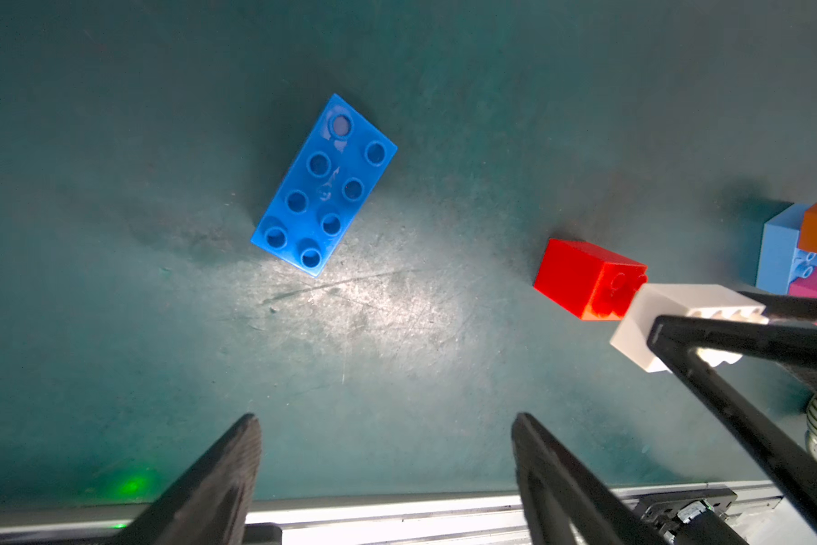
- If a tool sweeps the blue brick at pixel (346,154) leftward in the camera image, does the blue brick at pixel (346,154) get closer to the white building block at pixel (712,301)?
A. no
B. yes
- A. no
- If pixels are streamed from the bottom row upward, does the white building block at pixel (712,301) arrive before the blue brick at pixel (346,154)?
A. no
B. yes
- B. yes
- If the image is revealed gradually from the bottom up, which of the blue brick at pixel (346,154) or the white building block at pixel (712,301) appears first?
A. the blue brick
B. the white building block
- B. the white building block
